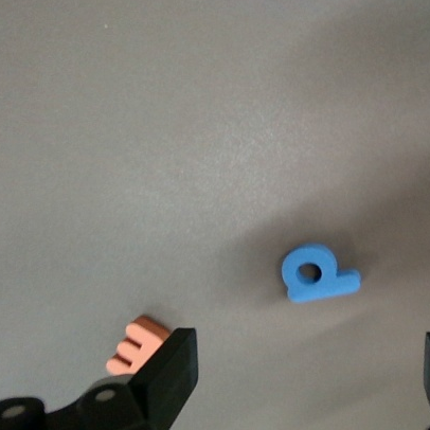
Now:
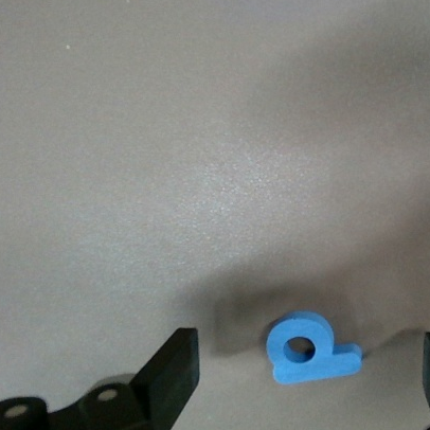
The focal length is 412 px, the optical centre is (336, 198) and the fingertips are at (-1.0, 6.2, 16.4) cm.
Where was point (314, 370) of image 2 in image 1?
[321, 290]
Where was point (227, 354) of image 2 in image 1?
[248, 282]
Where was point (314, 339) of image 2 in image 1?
[321, 264]
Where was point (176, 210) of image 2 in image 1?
[202, 163]
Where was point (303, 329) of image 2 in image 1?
[311, 257]
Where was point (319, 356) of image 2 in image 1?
[325, 279]
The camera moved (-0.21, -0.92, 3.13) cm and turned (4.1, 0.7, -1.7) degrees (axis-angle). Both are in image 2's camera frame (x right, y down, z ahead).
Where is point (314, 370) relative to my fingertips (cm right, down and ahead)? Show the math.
Match in image 1: (321, 290)
Lens distortion: small
Corrected for the turn = (321, 290) rotated by (-4.1, -0.7, 1.7) degrees = (312, 321)
Disparity in y = 321 - 370 = -49 px
Pixels from centre = 321 - 198 = 123 px
Depth = (focal length × move down - pixels from centre × move ahead) / disparity = (412 × (-0.92) - 123 × 3.13) / (-49) = (-379.04 - 384.99) / (-49) = -764.03 / (-49) = 15.6 cm
Right of the camera = (x - centre x) × depth / focal length = (314 - 336) × 15.6 / 412 = -0.8 cm
Down from the camera = (y - centre y) × depth / focal length = (370 - 198) × 15.6 / 412 = 6.5 cm
From the fingertips = (right, down, depth) - fingertips = (-0.8, 6.5, 15.6) - (-1.0, 6.2, 16.4) = (0.2, 0.3, -0.8) cm
Would closing now pinch that exact spot? yes
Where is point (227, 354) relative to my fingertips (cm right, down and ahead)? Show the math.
Match in image 1: (248, 282)
Lens distortion: small
Corrected for the turn = (248, 282) rotated by (-4.1, -0.7, 1.7) degrees = (238, 311)
Disparity in y = 311 - 354 = -43 px
Pixels from centre = 311 - 198 = 113 px
Depth = (focal length × move down - pixels from centre × move ahead) / disparity = (412 × (-0.92) - 113 × 3.13) / (-43) = (-379.04 - 353.69) / (-43) = -732.73 / (-43) = 17.0 cm
Right of the camera = (x - centre x) × depth / focal length = (227 - 336) × 17.0 / 412 = -4.5 cm
Down from the camera = (y - centre y) × depth / focal length = (354 - 198) × 17.0 / 412 = 6.4 cm
From the fingertips = (right, down, depth) - fingertips = (-4.5, 6.4, 17.0) - (-1.0, 6.2, 16.4) = (-3.5, 0.2, 0.6) cm
Would closing now pinch that exact spot? maybe
